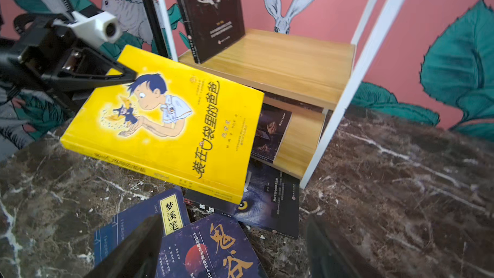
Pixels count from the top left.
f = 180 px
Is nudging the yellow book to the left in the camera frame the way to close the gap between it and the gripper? no
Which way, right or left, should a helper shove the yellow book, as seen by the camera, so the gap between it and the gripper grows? left
